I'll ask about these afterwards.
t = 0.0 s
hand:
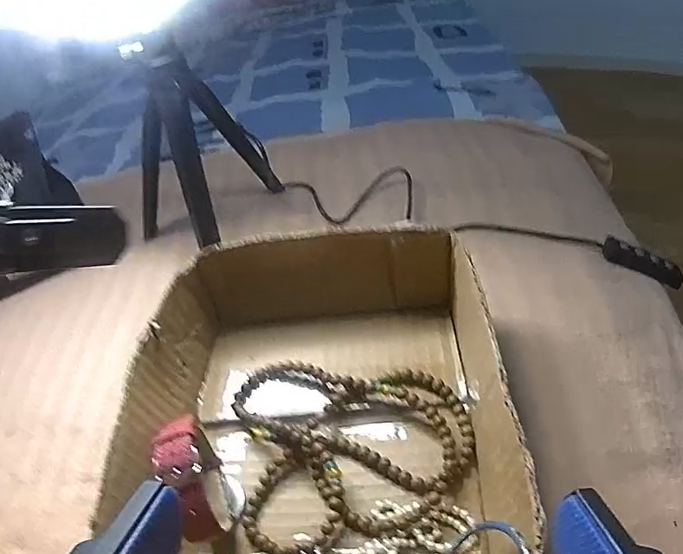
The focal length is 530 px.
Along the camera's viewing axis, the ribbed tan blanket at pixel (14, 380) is 358 millimetres out.
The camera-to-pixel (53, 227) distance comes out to 139 millimetres.
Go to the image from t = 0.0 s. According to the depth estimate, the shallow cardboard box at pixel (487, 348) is 246 millimetres from the camera.
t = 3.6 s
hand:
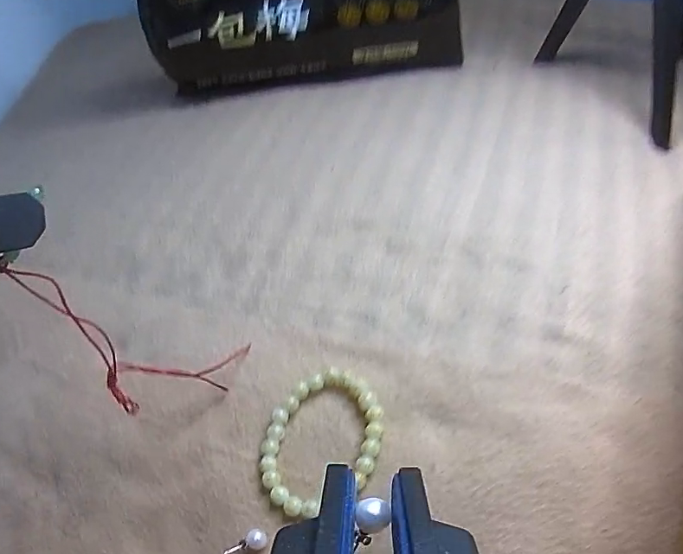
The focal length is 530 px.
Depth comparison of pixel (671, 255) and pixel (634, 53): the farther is pixel (634, 53).
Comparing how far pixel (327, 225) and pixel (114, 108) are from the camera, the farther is pixel (114, 108).
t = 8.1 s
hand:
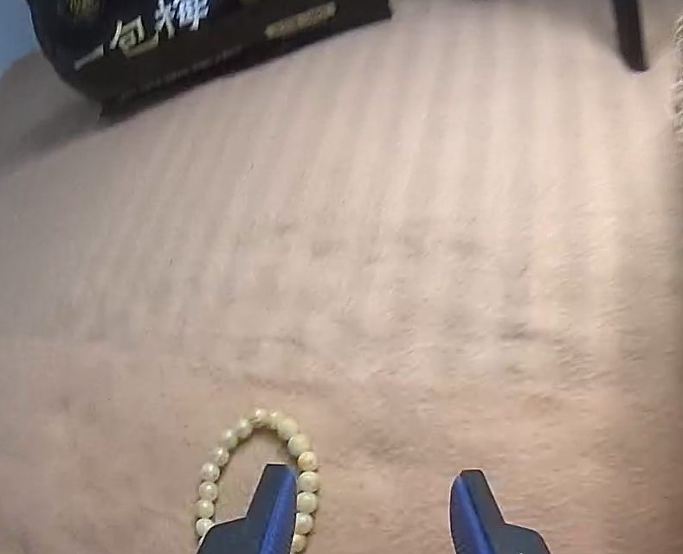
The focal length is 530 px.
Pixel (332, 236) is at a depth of 238 millimetres.
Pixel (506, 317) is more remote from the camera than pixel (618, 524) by 52 millimetres.
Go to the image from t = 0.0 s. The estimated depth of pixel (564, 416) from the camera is 272 millimetres.
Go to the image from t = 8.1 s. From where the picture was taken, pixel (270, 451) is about 195 millimetres away.
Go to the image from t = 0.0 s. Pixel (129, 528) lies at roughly 82 millimetres from the camera.
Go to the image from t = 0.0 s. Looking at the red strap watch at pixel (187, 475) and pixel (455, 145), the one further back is pixel (455, 145).
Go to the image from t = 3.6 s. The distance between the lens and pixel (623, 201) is 267 millimetres.
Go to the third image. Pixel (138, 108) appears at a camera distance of 377 millimetres.
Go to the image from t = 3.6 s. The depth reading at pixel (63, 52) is 576 millimetres.
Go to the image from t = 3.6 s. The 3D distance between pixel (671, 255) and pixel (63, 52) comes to 685 millimetres.
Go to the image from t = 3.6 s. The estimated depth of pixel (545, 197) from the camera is 279 millimetres.
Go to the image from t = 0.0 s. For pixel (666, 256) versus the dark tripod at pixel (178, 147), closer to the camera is the dark tripod at pixel (178, 147).
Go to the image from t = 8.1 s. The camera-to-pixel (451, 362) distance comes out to 187 millimetres.
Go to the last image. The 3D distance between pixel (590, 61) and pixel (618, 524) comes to 225 millimetres.
